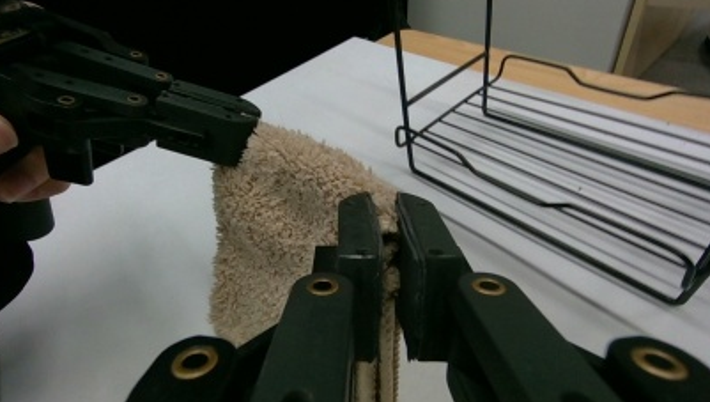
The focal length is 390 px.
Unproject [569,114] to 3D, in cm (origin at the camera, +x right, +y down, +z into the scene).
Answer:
(19.7, -8.0, 35.5)

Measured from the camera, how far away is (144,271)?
0.302 meters

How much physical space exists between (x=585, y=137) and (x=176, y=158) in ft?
1.316

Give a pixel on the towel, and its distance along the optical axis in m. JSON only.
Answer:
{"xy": [277, 208], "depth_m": 0.158}

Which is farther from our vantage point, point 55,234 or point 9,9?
point 55,234

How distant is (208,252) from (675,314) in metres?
0.308

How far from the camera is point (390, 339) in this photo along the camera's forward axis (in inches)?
3.53

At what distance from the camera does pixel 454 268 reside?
0.075 m

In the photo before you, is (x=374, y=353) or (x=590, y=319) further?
(x=590, y=319)

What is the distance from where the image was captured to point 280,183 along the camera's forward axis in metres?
0.156

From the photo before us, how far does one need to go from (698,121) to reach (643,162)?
0.344 feet

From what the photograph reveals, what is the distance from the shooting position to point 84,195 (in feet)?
1.300

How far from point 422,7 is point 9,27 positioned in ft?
5.640

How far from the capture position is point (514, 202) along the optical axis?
0.289m

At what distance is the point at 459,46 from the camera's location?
533 mm

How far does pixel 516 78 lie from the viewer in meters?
0.448

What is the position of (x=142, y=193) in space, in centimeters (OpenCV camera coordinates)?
(-21.2, -0.7, 38.0)

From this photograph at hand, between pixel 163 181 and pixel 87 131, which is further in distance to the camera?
pixel 163 181
